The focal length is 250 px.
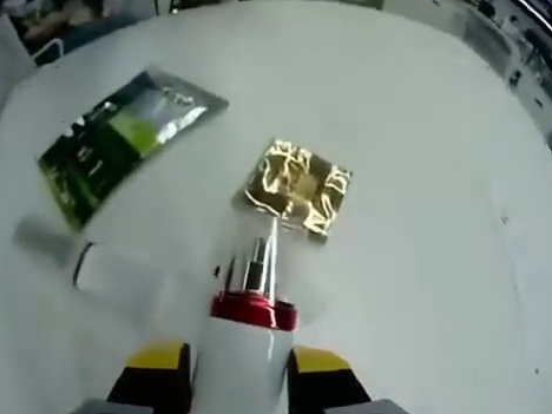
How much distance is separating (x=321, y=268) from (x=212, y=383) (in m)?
0.09

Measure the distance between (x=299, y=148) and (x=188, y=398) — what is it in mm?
169

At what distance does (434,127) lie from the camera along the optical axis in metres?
0.22

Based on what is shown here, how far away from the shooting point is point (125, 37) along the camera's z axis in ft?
0.89

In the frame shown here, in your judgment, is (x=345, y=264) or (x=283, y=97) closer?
(x=345, y=264)

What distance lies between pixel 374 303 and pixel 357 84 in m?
0.21

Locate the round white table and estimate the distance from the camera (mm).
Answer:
(433,189), 185 mm

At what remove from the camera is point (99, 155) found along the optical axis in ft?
0.54

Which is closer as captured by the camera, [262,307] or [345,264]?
[262,307]

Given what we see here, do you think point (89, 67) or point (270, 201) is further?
point (89, 67)

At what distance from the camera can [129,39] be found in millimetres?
266

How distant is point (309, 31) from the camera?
0.941 feet

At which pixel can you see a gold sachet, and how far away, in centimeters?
[297, 188], 16.8 centimeters

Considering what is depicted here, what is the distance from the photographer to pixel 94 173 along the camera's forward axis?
6.22 inches

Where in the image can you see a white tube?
(92, 262)

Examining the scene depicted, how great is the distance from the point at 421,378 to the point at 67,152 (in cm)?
33.8

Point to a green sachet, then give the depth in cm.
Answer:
(119, 130), 17.7 cm

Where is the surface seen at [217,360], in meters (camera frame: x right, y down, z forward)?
(-0.020, 0.057, 0.079)

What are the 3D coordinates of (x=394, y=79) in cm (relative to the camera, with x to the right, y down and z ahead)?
(14.9, -15.8, 25.4)

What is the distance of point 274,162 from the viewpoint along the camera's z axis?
0.17 metres

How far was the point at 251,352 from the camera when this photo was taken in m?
0.08

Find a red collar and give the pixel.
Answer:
(253,310)
